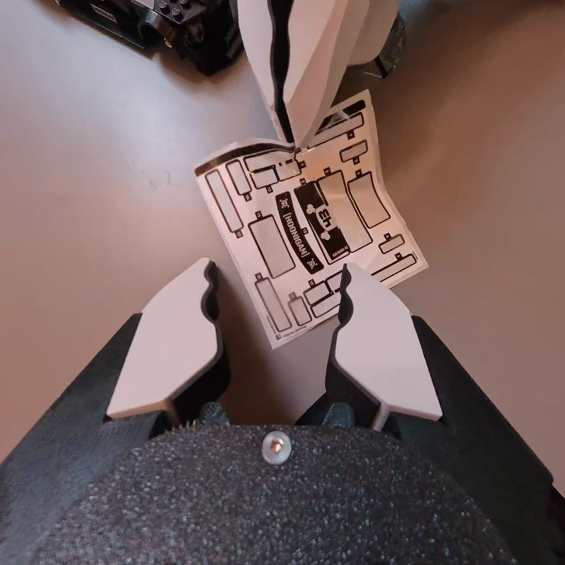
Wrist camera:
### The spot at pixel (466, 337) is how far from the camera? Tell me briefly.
Its depth is about 5.6in.

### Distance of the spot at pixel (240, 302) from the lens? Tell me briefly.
It's roughly 5.6in from the lens.

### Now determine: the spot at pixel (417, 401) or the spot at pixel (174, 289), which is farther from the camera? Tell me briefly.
The spot at pixel (174, 289) is more distant.

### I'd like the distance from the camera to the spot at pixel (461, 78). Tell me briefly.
6.3in or so.

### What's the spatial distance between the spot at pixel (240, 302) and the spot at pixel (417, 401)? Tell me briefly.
Looks like 3.9in.

